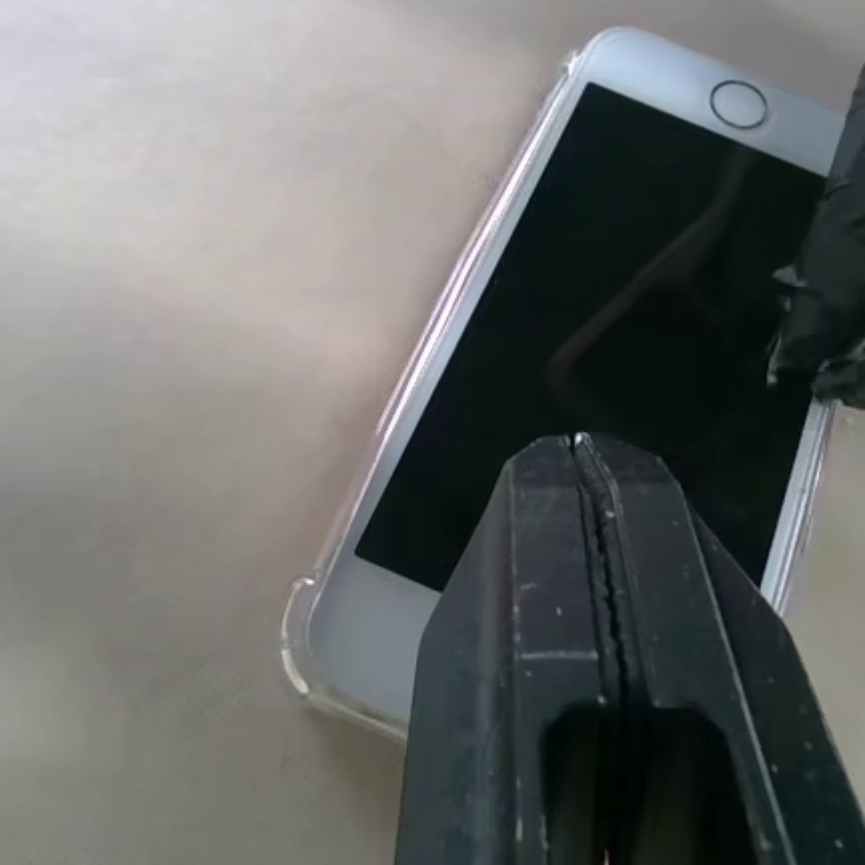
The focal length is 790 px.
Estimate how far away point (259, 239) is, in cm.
12.4
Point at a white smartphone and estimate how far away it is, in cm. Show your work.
Position in the image: (609, 301)
Edge pixels: (425, 332), (807, 526)
Size in the image = sqrt((807 - 425)**2 + (526 - 332)**2) = 428 px
Real size ~ 6.1 cm
Distance from the camera = focal length * real size / size in the image = 790 * 6.1 / 428 = 11.3 cm
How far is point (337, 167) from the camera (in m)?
0.131
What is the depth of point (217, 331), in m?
0.118
